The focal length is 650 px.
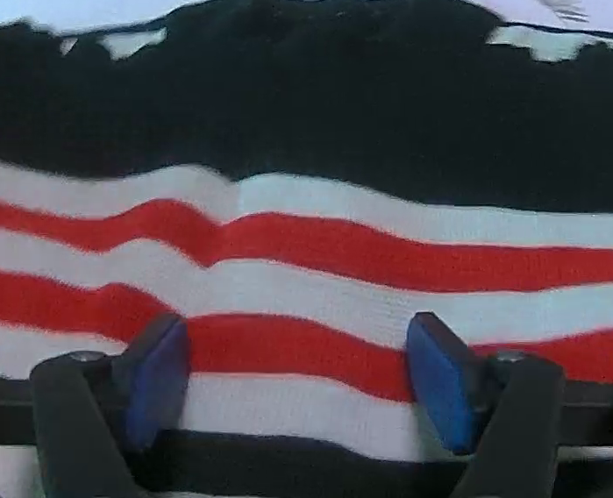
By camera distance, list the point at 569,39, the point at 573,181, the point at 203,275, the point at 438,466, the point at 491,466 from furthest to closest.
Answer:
the point at 569,39 → the point at 573,181 → the point at 203,275 → the point at 438,466 → the point at 491,466

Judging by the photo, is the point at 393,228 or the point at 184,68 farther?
the point at 184,68

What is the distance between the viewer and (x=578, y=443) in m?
0.086

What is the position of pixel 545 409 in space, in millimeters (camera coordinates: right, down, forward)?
(31, 22, 81)

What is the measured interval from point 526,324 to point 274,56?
0.164 m

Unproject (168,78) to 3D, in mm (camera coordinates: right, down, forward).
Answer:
(-59, -72, 267)

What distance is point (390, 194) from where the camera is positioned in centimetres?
20.3

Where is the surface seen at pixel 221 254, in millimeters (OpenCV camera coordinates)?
(-24, 2, 186)

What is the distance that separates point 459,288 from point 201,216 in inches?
3.14

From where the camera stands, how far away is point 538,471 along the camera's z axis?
0.221 feet

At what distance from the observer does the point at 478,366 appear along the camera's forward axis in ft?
0.330

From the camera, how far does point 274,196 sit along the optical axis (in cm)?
20.0

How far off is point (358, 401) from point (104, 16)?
0.883 ft

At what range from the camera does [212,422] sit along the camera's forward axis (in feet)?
0.488

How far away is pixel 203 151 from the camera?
22.5cm

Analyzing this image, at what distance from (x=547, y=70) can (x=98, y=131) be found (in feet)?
0.590

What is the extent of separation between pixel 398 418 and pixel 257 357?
0.037 meters

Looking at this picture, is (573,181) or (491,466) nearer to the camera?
(491,466)

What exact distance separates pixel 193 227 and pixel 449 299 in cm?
7.8

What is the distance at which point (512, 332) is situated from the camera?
163 mm

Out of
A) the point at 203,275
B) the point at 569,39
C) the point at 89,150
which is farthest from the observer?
the point at 569,39

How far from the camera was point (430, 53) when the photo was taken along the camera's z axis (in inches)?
10.36
